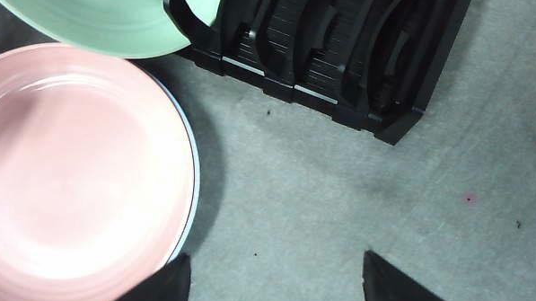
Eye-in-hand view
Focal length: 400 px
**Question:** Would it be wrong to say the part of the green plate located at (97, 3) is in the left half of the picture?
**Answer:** no

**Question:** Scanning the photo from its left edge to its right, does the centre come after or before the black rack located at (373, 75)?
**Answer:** before

